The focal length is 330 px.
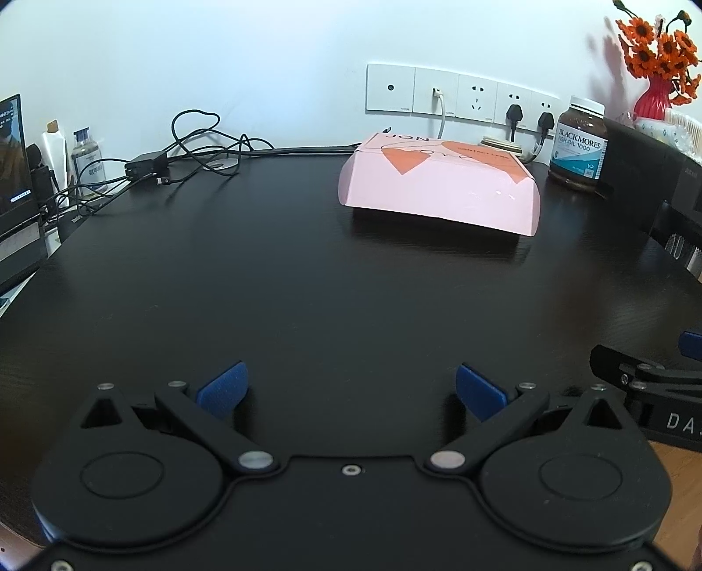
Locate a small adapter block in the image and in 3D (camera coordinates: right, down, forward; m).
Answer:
[149, 164], at (-0.316, -0.191, 0.417)

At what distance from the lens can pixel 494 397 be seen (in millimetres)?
103

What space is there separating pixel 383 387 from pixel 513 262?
0.567ft

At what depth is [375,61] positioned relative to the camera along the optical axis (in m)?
0.480

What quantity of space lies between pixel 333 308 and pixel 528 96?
2.067 feet

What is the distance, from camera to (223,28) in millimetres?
411

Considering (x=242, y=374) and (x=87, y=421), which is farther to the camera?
(x=242, y=374)

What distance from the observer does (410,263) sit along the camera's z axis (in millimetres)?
249

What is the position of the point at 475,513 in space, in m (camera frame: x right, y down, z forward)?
(0.022, 0.040, 0.045)

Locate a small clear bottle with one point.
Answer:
[88, 160]

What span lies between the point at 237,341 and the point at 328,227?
147mm

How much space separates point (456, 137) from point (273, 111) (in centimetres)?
34.9

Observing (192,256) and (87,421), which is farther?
(192,256)

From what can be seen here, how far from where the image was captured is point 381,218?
309 millimetres

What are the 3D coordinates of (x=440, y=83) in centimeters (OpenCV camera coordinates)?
(16.4, -37.4, 50.5)

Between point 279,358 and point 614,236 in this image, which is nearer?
point 279,358

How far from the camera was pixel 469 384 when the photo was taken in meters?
0.127

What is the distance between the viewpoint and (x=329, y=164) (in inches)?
18.01

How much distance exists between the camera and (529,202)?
0.855ft
